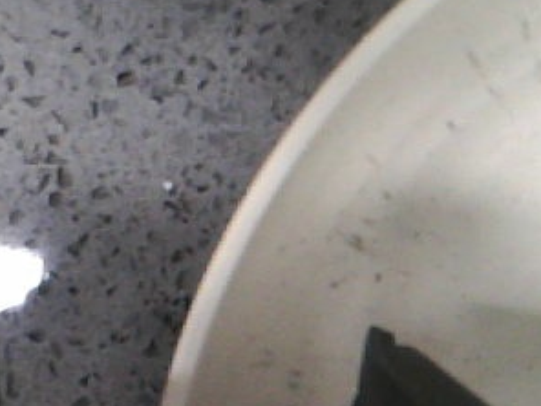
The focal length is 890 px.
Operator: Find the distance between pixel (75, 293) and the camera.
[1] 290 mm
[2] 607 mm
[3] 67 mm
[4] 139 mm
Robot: 4
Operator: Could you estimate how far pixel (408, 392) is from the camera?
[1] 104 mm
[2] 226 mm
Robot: 1
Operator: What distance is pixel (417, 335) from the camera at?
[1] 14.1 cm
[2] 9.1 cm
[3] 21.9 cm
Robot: 1
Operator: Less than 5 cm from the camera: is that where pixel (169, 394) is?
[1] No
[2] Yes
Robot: 1
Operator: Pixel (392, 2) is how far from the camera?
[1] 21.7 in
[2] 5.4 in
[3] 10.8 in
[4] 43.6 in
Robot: 2
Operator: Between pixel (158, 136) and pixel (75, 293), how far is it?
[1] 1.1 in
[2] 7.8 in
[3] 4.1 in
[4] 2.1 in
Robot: 1
